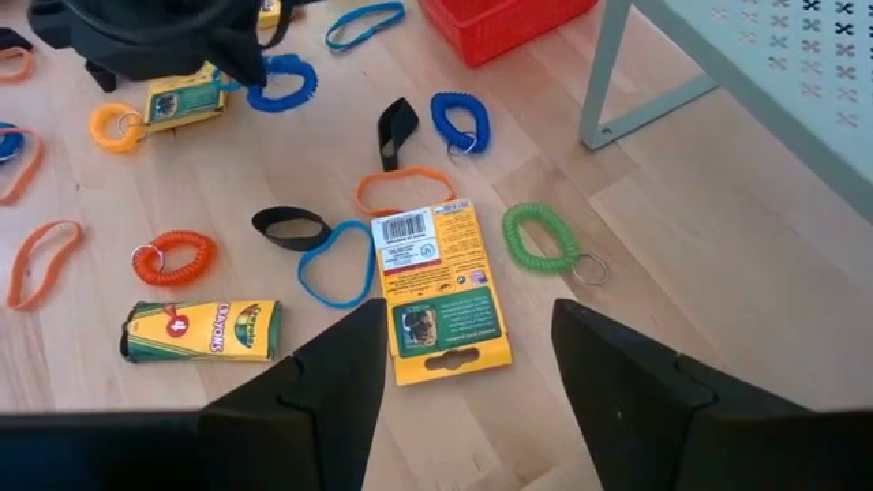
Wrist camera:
Query: Suppose wrapping paper unrolled sideways across the frame reached the orange coil @ 178,239 first and the green coil @ 535,212 second. Which edge, right or left, did it start at?
Result: left
Query: Which way does the orange coil @ 178,239 travel if it's shoved inward, toward the photo's middle, left or right?
Result: right
